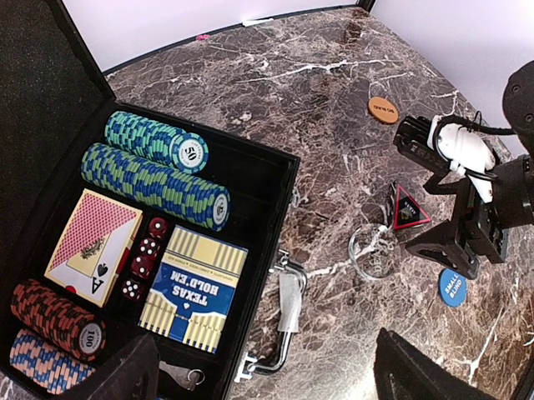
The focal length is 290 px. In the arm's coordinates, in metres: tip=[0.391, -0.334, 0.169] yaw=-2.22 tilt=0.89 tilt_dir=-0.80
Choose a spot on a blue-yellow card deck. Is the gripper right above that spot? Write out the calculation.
Blue-yellow card deck: pixel (186, 308)
Going straight down, the gripper lands at: (237, 342)
Gap right in the picture ≈ -0.039 m
Gap up in the picture ≈ 0.025 m
Picture right, in the arm's axes = (cos(yaw), sin(yaw)) = (cos(-2.22), sin(-2.22)) = (-0.605, -0.797)
Picture up, in the arm's axes = (-sin(yaw), cos(yaw)) = (0.797, -0.605)
Move = gap right * picture right + gap up * picture up = -0.039 * (-0.605, -0.797) + 0.025 * (0.797, -0.605) = (0.044, 0.016) m
Target = tip + move = (0.391, -0.334) + (0.044, 0.016) = (0.435, -0.318) m
Length of the move = sqrt(0.044^2 + 0.016^2) = 0.047 m
Lined up (within 0.02 m)? 0.047 >= 0.02, so no
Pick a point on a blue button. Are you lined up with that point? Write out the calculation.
Blue button: pixel (453, 283)
Going straight down, the gripper lands at: (237, 342)
Gap right in the picture ≈ 0.257 m
Gap up in the picture ≈ 0.040 m
Picture right, in the arm's axes = (cos(yaw), sin(yaw)) = (cos(-2.22), sin(-2.22)) = (-0.605, -0.797)
Picture up, in the arm's axes = (-sin(yaw), cos(yaw)) = (0.797, -0.605)
Move = gap right * picture right + gap up * picture up = 0.257 * (-0.605, -0.797) + 0.040 * (0.797, -0.605) = (-0.124, -0.229) m
Target = tip + move = (0.391, -0.334) + (-0.124, -0.229) = (0.267, -0.563) m
Length of the move = sqrt((-0.124)^2 + (-0.229)^2) = 0.260 m
Lined up (within 0.02 m)? 0.260 >= 0.02, so no
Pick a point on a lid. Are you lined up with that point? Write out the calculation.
Lid: pixel (52, 83)
Going straight down, the gripper lands at: (237, 342)
Gap right in the picture ≈ -0.181 m
Gap up in the picture ≈ 0.191 m
Picture right, in the arm's axes = (cos(yaw), sin(yaw)) = (cos(-2.22), sin(-2.22)) = (-0.605, -0.797)
Picture up, in the arm's axes = (-sin(yaw), cos(yaw)) = (0.797, -0.605)
Move = gap right * picture right + gap up * picture up = -0.181 * (-0.605, -0.797) + 0.191 * (0.797, -0.605) = (0.262, 0.029) m
Target = tip + move = (0.391, -0.334) + (0.262, 0.029) = (0.653, -0.305) m
Length of the move = sqrt(0.262^2 + 0.029^2) = 0.264 m
Lined up (within 0.02 m)? 0.264 >= 0.02, so no
